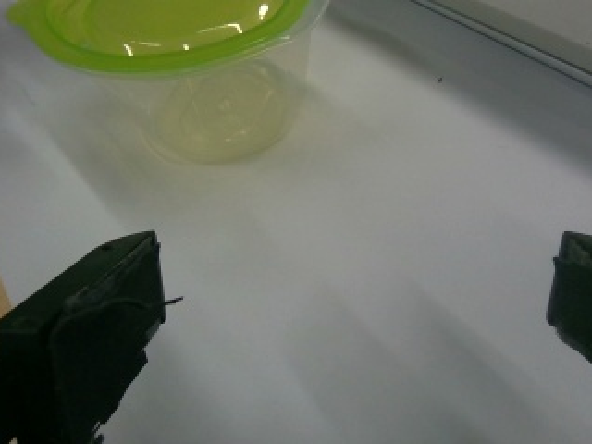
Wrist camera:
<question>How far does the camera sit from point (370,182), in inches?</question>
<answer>Around 6.4 inches.</answer>
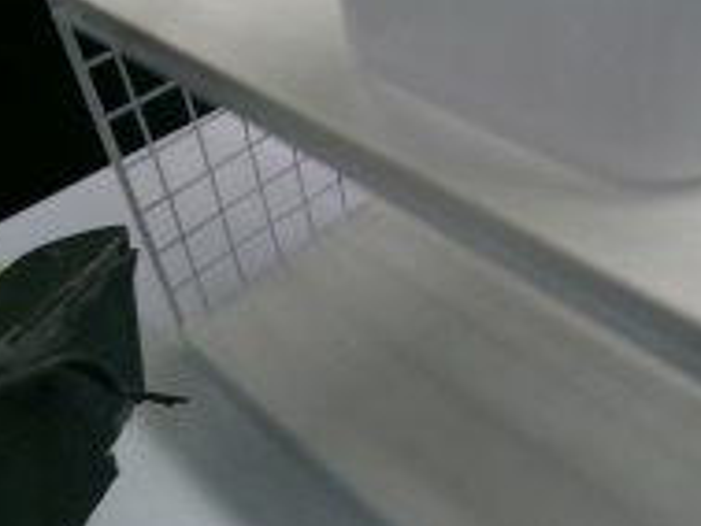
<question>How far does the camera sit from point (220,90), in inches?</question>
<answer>Around 9.4 inches.</answer>
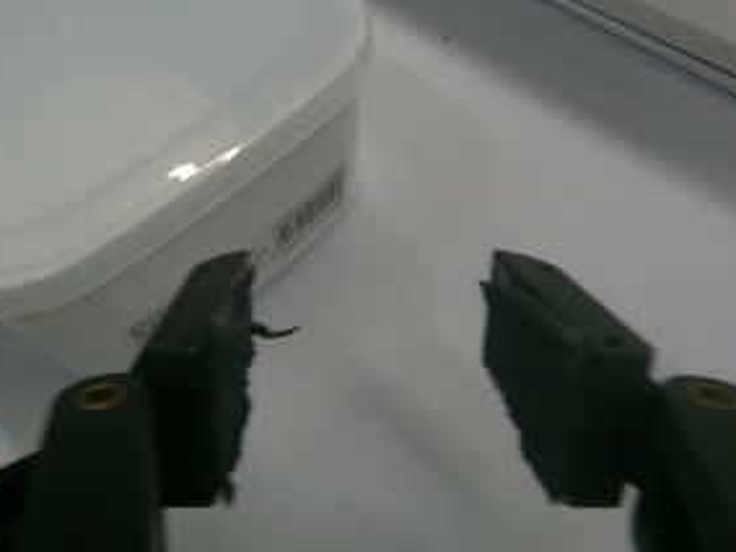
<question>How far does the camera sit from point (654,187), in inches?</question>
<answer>Around 7.2 inches.</answer>
